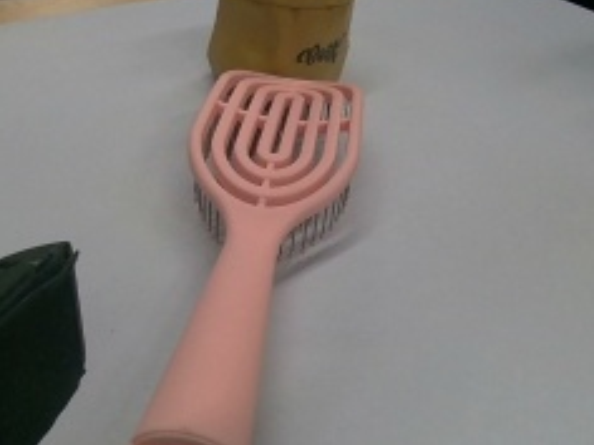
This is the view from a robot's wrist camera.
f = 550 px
Q1. distance from point (502, 245) to point (129, 33)? Use cm.
A1. 28.1 centimeters

Q2. distance from point (74, 189) to point (210, 8)? Use cm.
A2. 24.3 centimeters

Q3. distance from point (285, 272) to point (514, 76)? Use cm.
A3. 28.8 centimeters

Q4. Guess how far point (514, 76) is from the lens. Use cm.
A4. 41.7 centimeters

Q5. From this vantage point, how far off is point (210, 8)? Use cm.
A5. 43.1 centimeters

Q6. Which one's nearer, point (502, 245) or point (285, 272)?
A6. point (285, 272)

Q7. Please tell me the depth of point (74, 189) as seen from the camera. Use cm.
A7. 24.5 centimeters

Q8. Tell me the distance from the viewpoint to point (454, 121). Use cm.
A8. 34.7 centimeters

